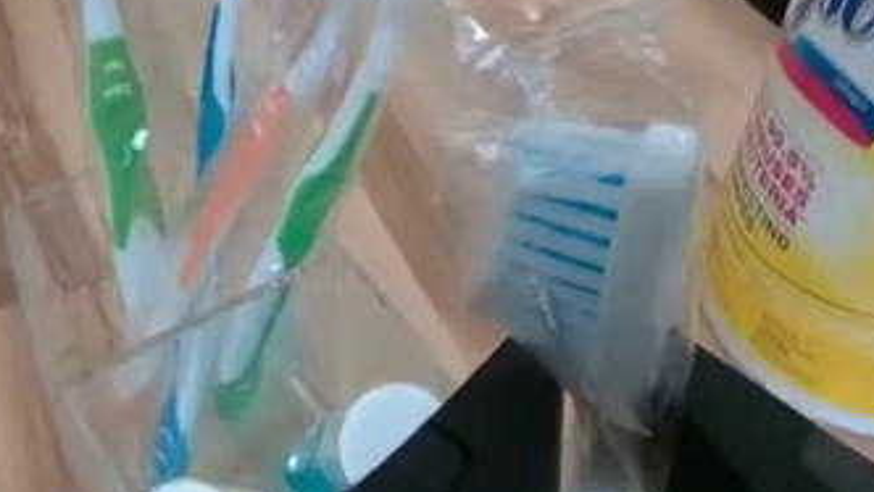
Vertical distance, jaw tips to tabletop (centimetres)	15
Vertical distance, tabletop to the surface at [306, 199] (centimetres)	10
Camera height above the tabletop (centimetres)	24
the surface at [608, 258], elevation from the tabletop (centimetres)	17
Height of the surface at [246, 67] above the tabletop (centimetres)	11
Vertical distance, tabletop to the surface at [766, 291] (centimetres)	4
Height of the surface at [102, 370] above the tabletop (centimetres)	0
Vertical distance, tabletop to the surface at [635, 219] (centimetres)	18
